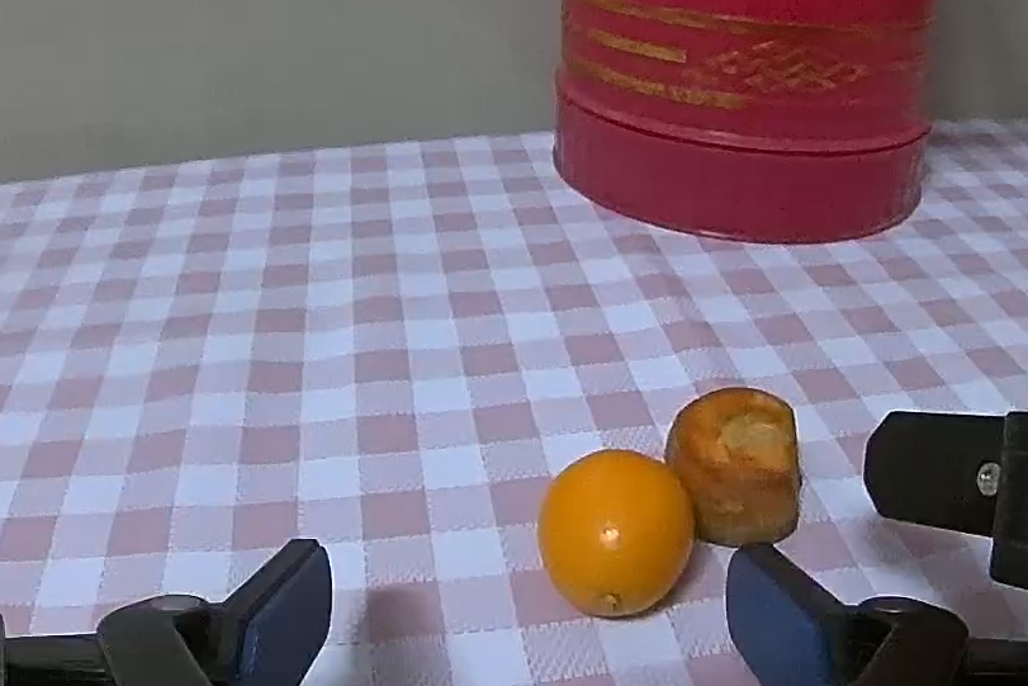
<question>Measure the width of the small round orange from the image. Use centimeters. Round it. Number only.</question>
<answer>3</answer>
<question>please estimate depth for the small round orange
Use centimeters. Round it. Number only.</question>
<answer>17</answer>
